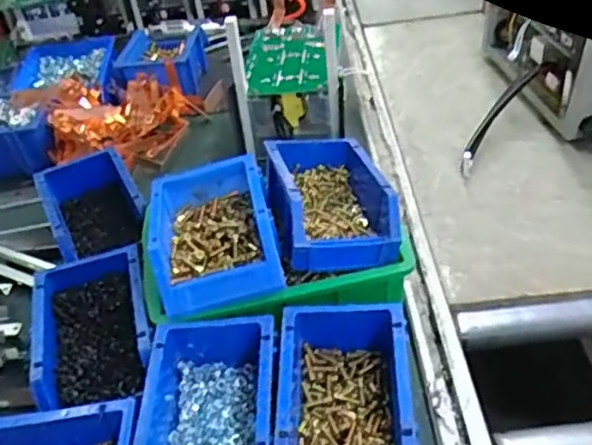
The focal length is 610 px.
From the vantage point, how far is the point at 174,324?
1.692 feet

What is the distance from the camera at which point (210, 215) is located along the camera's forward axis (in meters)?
0.601

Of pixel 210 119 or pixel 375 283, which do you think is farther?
pixel 210 119

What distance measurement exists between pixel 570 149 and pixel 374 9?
59.6cm

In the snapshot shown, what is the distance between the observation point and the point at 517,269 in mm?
646

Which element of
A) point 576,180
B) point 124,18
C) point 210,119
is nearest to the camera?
point 576,180

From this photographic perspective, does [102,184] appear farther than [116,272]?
Yes

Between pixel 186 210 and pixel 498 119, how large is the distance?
0.479 m

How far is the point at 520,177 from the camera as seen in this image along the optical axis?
0.757 m

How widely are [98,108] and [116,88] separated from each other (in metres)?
0.096

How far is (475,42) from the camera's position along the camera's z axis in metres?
1.068

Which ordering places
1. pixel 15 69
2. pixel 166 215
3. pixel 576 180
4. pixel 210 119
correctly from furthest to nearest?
pixel 15 69 → pixel 210 119 → pixel 576 180 → pixel 166 215

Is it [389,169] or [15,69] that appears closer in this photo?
[389,169]

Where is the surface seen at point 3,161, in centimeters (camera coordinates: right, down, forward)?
(-38.7, -8.1, 79.9)

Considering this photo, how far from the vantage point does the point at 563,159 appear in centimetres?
76.9

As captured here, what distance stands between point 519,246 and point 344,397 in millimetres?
291

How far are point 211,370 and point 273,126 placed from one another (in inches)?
11.66

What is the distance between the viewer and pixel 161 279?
51.5 cm

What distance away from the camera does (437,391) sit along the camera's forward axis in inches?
21.43

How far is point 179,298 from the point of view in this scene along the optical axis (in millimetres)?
517

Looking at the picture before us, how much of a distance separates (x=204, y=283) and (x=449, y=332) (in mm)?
245

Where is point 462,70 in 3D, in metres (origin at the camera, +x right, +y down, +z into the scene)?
(0.274, -0.250, 0.999)

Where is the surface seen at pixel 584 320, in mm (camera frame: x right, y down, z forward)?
(298, 100, 625)
